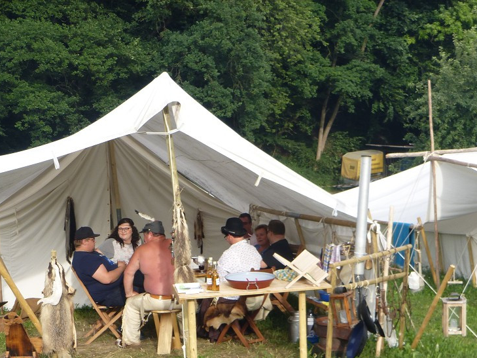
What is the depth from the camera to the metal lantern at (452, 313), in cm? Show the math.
Opposite edges: (453, 294), (453, 335)
Real span across the view ≈ 32.9 cm
Apparent span = 335 - 294 = 41 px
Focal length ≈ 680 px
Distance = focal length × real span / apparent span = 680 × 32.9 / 41 = 545.7 cm
